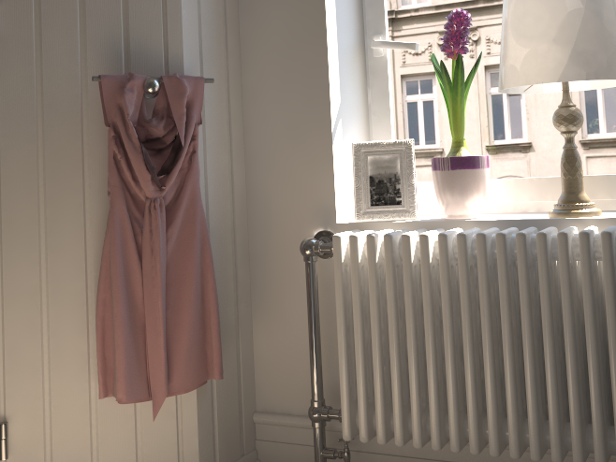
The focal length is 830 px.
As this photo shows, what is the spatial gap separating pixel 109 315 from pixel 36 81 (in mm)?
614

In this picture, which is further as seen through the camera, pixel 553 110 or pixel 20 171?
pixel 553 110

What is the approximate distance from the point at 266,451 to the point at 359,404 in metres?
0.45

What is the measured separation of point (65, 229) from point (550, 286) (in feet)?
3.89

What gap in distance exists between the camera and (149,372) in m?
2.14

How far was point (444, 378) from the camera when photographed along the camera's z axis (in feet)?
6.99

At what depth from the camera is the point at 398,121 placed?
8.13ft

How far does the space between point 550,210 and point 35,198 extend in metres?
1.30

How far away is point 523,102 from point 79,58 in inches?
48.0

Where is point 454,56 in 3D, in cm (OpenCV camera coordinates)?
(40, -48, 222)

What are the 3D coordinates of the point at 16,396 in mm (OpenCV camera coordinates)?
(-707, 394, 2110)

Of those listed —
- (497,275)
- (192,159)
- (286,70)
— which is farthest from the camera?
(286,70)

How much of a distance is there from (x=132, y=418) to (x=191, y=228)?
19.5 inches

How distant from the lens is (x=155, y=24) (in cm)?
215

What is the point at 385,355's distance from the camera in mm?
2157

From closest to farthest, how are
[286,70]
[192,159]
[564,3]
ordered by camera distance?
[564,3] < [192,159] < [286,70]

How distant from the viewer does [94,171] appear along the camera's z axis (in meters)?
2.13

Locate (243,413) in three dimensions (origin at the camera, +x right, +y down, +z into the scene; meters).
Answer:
(-0.18, 0.51, 2.44)

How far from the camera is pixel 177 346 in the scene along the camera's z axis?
218 cm

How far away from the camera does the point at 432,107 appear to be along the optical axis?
2.42 m

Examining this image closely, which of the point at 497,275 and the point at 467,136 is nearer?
the point at 497,275

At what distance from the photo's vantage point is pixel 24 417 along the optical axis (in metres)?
2.12
